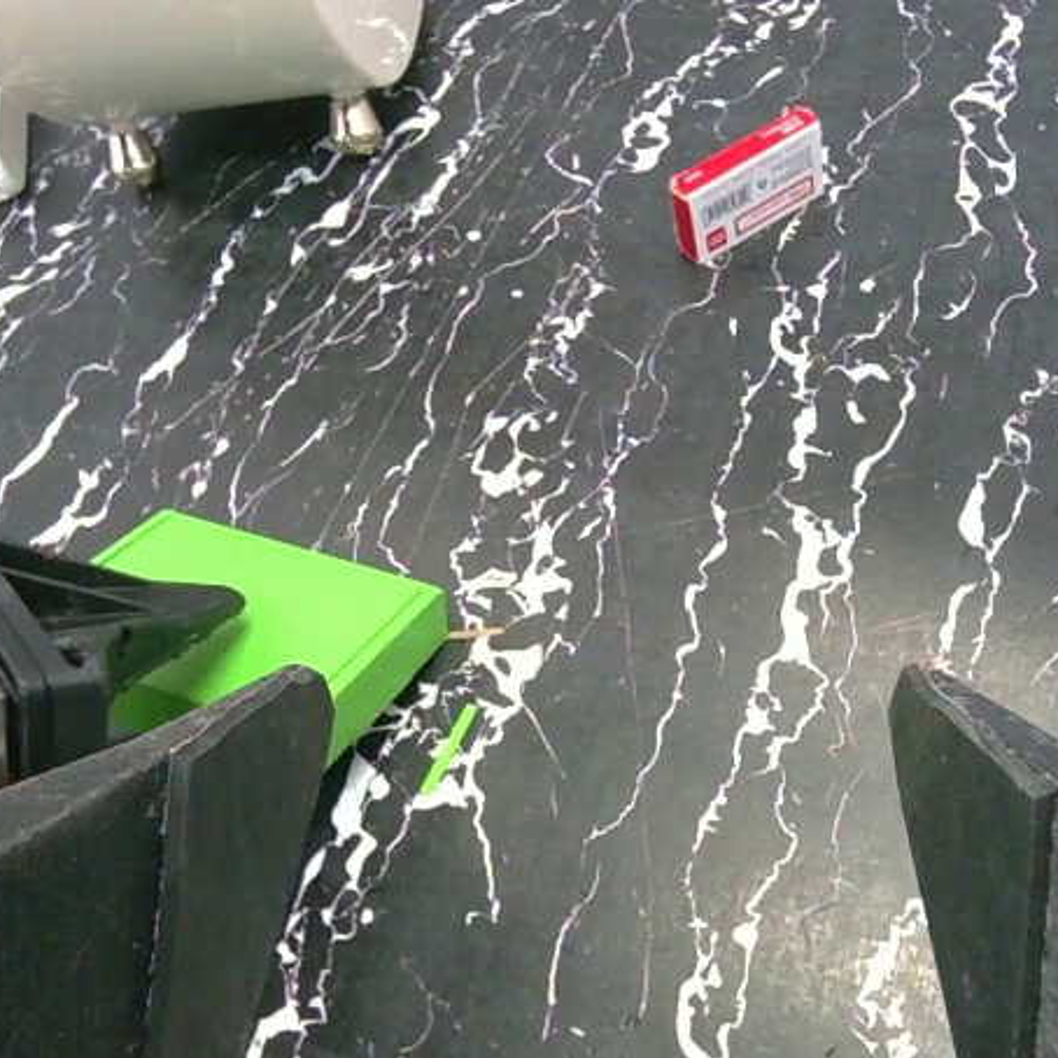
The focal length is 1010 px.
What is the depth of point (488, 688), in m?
0.362
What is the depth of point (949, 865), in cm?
12.0
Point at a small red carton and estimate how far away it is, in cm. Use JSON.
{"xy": [753, 185], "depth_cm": 43.3}
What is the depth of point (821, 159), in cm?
47.1
